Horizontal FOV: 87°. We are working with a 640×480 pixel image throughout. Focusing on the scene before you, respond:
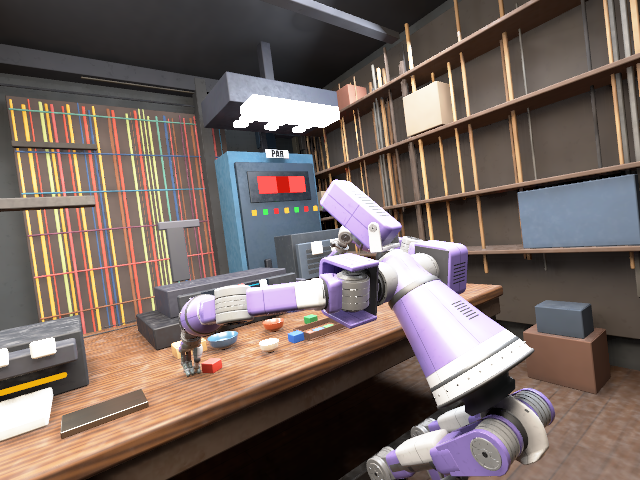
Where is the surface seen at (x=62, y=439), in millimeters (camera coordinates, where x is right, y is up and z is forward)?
(-644, -499, 843)

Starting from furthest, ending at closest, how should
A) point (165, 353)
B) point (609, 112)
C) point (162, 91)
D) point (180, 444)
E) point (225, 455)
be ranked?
1. point (162, 91)
2. point (609, 112)
3. point (225, 455)
4. point (165, 353)
5. point (180, 444)

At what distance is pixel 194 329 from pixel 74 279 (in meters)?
2.85

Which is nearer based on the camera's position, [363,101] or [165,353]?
[165,353]

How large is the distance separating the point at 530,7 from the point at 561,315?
1946mm

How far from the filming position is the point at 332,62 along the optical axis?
3.81 meters

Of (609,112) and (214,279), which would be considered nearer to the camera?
(214,279)

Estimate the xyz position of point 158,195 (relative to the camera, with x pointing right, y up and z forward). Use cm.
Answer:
(-167.3, 46.1, 349.3)

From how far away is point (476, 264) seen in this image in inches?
114.63

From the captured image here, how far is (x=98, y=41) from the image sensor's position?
2.92m

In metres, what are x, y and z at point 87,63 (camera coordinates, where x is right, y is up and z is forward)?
(-2.128, 1.615, 3.086)

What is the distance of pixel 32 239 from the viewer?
289.7cm

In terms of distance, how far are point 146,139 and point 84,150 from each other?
21.99 inches

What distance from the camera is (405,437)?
5.114ft

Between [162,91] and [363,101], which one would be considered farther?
[162,91]

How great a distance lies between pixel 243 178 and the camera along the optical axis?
3441mm

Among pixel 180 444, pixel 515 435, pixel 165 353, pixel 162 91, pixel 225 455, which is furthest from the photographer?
pixel 162 91

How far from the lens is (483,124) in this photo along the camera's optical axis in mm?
2665

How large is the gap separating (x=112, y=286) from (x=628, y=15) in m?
4.37

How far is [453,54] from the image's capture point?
2.60m

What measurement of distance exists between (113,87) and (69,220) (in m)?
1.43

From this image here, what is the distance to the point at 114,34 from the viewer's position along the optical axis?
2859mm

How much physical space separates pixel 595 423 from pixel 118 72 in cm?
447.9
